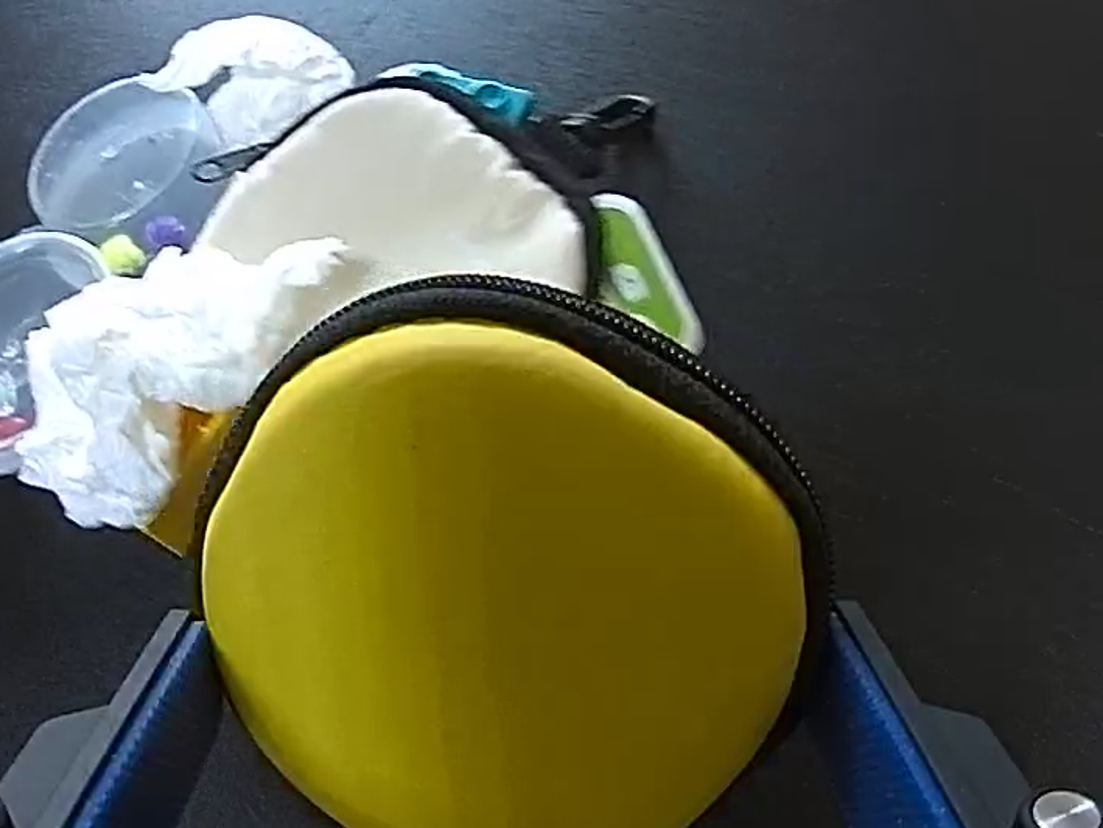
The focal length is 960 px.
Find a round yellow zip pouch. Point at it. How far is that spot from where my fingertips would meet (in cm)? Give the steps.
Where the fingertips would meet: at (511, 647), depth ≈ 12.9 cm
Round yellow zip pouch: at (507, 589), depth ≈ 9.9 cm
Forward = object depth - fingertip depth = 9.9 - 12.9 = -3.0 cm
Right of the fingertips ≈ -0.1 cm
Down from the fingertips ≈ -1.5 cm
Total distance = √(forward² + right² + down²) = √((-3.0)² + (-0.1)² + (-1.5)²) = 3.4 cm
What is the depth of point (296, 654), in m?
0.11
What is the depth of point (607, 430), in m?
0.10
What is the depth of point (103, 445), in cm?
16.3
